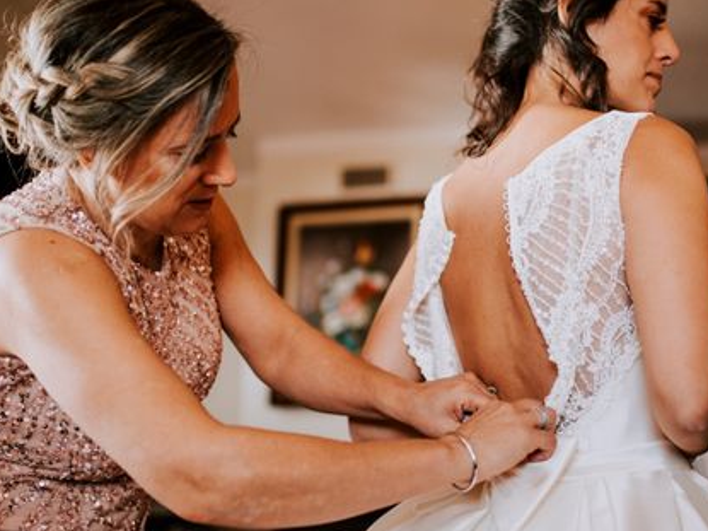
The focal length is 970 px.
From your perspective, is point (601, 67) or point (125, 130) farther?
point (601, 67)

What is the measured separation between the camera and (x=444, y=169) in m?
5.26

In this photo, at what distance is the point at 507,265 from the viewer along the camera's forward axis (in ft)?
4.51

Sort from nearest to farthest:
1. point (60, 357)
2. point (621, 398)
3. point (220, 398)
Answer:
point (60, 357), point (621, 398), point (220, 398)

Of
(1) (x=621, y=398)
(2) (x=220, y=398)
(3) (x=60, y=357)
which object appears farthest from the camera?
(2) (x=220, y=398)

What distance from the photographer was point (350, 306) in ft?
17.0

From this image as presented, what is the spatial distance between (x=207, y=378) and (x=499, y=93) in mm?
671

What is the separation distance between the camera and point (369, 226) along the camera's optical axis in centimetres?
526

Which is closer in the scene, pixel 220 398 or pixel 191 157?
pixel 191 157

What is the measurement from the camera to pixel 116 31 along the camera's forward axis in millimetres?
1176

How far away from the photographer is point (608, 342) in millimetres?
1259

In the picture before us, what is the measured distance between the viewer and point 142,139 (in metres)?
1.20

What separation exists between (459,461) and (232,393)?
16.4 feet

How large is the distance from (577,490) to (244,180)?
5149 mm

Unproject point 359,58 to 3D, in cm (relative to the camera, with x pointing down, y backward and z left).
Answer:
(-96, -446, -2)

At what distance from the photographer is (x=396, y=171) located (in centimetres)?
534

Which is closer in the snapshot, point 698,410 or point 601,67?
point 698,410

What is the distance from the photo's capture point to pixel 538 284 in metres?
1.31

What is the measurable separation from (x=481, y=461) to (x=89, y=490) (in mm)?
508

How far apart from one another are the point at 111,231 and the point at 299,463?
0.41 m

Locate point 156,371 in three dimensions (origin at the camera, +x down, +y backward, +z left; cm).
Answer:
(11, -105, 21)

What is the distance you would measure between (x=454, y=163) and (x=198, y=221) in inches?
156

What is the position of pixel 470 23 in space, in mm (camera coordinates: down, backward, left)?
(-1027, -4056, -491)
